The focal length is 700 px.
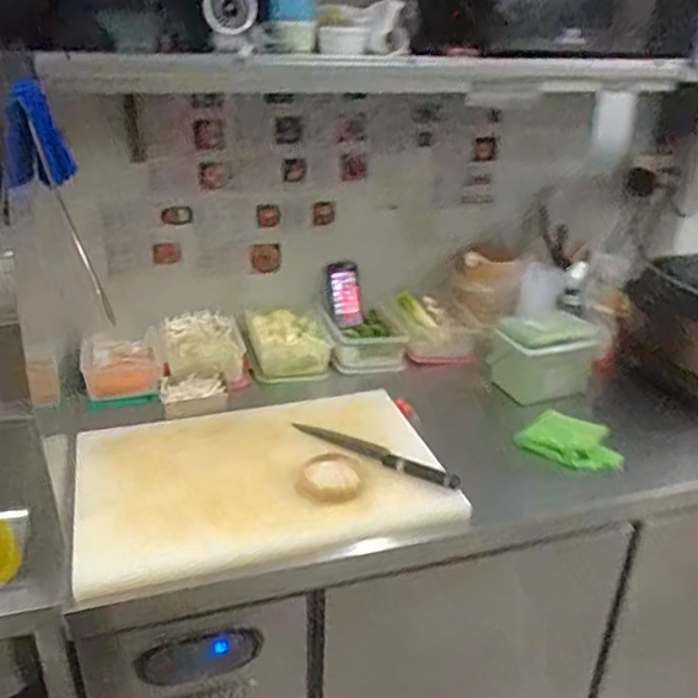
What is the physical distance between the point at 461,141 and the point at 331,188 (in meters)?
0.308

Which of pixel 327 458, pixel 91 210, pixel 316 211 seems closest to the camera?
pixel 327 458

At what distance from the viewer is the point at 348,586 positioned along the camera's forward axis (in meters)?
1.036

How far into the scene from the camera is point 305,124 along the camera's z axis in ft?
4.726

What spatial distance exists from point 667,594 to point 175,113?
5.402 ft

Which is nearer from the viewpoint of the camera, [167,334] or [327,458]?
[327,458]

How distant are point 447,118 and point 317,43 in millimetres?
363

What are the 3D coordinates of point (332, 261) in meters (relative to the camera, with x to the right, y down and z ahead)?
(-0.039, -0.205, 1.628)

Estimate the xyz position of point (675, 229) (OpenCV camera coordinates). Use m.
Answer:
(0.808, -0.297, 1.729)

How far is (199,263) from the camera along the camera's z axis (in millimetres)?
1553

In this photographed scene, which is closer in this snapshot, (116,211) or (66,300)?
(116,211)

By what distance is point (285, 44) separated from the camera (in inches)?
48.51

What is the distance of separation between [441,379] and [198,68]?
0.761 m

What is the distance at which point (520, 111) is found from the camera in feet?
4.890

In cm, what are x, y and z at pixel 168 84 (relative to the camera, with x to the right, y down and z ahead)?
(-31.1, -45.7, 120.5)

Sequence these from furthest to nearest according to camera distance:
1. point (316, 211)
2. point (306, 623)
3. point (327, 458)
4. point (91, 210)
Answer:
point (316, 211), point (91, 210), point (327, 458), point (306, 623)

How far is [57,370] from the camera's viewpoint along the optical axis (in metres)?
1.405

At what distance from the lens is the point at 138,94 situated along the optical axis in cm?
120.6

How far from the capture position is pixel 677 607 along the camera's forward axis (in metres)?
1.776

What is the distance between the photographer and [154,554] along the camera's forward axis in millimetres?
1006

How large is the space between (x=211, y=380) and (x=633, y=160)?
3.569 feet

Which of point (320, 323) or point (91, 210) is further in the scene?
point (320, 323)

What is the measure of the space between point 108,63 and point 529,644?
1.262 meters
